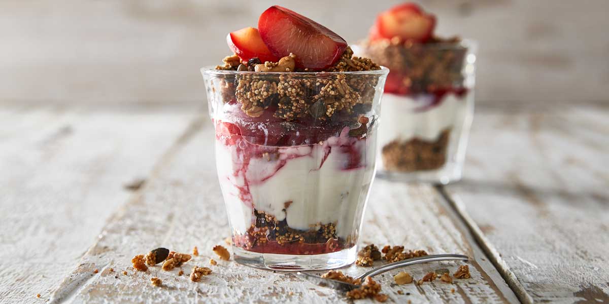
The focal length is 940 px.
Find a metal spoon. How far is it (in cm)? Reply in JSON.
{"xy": [381, 270], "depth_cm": 42.5}
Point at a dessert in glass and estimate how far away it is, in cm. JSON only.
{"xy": [295, 141], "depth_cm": 41.3}
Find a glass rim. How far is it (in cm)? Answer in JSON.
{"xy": [353, 73], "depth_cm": 41.3}
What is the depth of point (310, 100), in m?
0.41
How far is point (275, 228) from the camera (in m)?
0.43
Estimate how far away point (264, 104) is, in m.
0.41
